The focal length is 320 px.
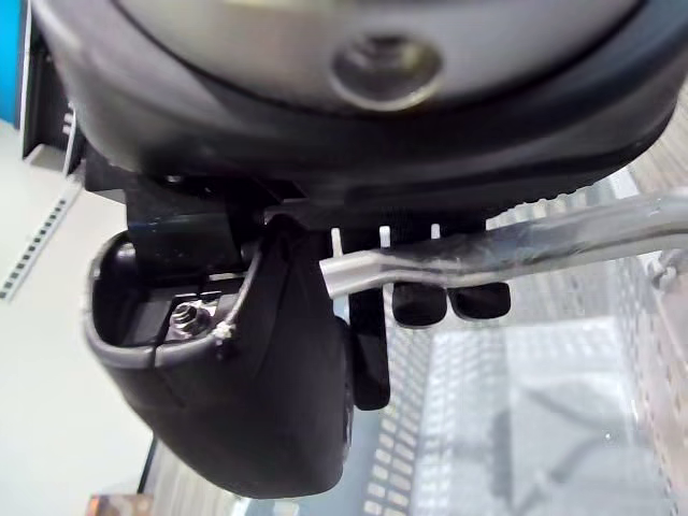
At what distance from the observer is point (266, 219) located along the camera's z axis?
0.233 ft

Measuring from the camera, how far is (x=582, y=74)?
46 mm

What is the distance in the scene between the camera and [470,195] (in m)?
0.067

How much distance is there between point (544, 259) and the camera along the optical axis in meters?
0.093

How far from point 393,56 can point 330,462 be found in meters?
0.082

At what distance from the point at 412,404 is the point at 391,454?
5.7cm

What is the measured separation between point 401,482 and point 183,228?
351mm

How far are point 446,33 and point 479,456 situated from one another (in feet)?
1.145

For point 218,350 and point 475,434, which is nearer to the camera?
point 218,350

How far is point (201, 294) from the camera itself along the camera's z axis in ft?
0.203

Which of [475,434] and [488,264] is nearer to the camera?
[488,264]

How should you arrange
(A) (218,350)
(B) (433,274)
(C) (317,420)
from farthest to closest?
(B) (433,274), (C) (317,420), (A) (218,350)

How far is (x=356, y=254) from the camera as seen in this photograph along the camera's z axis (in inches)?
4.10

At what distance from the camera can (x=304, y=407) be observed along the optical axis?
65 millimetres

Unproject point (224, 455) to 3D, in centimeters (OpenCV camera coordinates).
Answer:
(-2.4, 3.6, 6.0)

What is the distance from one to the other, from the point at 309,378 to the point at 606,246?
0.286 ft

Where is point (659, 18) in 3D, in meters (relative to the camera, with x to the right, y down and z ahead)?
(0.043, -0.034, 0.042)

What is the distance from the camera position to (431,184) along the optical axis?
6.2cm

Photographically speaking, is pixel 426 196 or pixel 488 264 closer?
pixel 426 196

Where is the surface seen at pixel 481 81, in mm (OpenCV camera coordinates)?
(19, -26, 46)

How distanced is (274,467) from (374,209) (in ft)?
0.191

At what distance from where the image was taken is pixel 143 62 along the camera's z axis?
4.3 centimetres

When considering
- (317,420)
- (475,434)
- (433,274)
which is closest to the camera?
(317,420)
